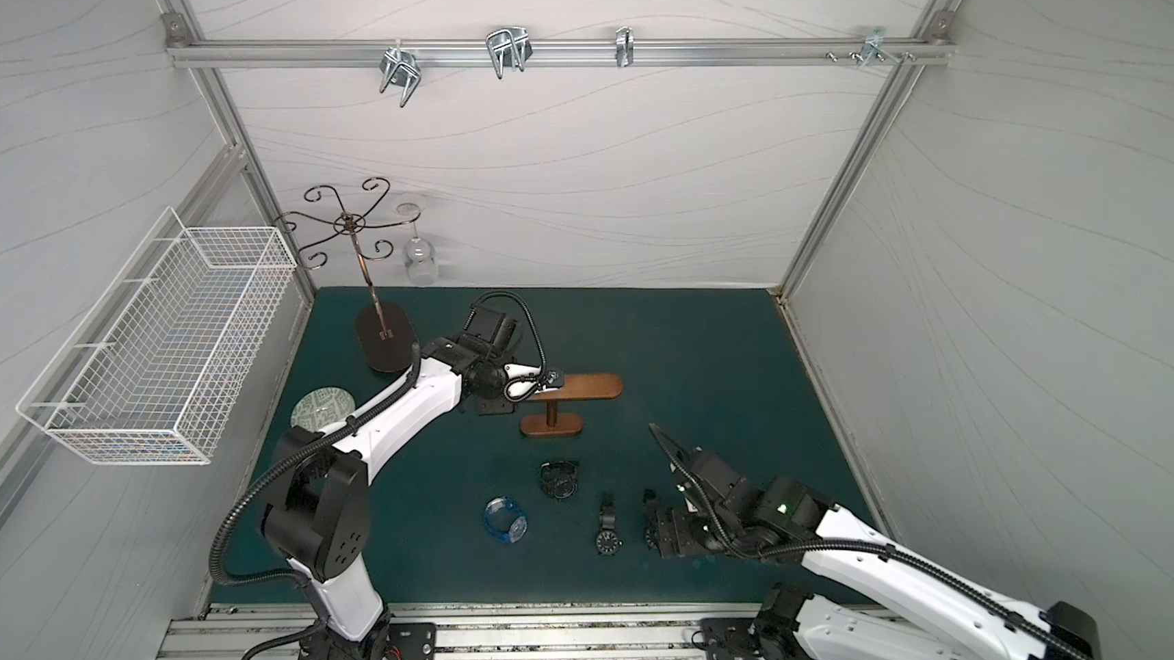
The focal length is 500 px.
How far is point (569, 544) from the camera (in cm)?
84.8
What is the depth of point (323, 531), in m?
0.46
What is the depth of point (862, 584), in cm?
49.7
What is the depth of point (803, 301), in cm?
123.4
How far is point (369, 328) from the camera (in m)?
1.12
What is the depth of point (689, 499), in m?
0.62
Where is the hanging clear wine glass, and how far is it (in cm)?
(419, 255), 99.6 cm
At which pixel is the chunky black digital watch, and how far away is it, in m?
(559, 478), 0.877 m
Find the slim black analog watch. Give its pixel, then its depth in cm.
(607, 542), 84.2 cm
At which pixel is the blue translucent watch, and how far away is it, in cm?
(502, 516), 88.0 cm
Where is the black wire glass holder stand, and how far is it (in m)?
(386, 332), 1.134 m
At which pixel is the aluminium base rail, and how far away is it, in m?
(483, 648), 0.764 m
